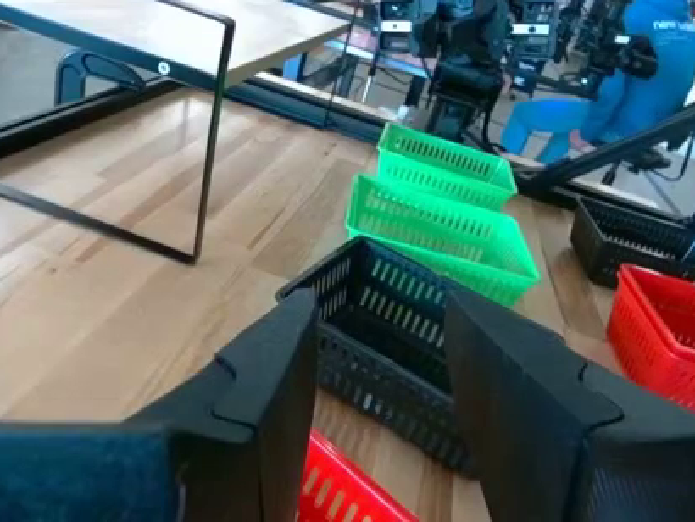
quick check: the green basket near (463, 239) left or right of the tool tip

Right, no doubt.

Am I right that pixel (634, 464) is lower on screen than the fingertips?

Yes.

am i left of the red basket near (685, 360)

Yes

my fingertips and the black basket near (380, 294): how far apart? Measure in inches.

Roughly 11.8 inches.

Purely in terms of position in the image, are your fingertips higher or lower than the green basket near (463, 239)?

The fingertips are lower in the image.

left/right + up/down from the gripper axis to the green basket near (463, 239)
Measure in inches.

You'd move 4.0 inches right and 5.2 inches down.

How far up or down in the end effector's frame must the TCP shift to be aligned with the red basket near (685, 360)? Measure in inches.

You'd move 6.0 inches down.

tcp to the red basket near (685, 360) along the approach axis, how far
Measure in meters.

Around 0.211 meters forward.

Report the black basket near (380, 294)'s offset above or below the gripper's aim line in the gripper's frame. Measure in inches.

Shift 5.2 inches down.

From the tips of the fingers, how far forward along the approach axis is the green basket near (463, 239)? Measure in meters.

0.376 meters or so.

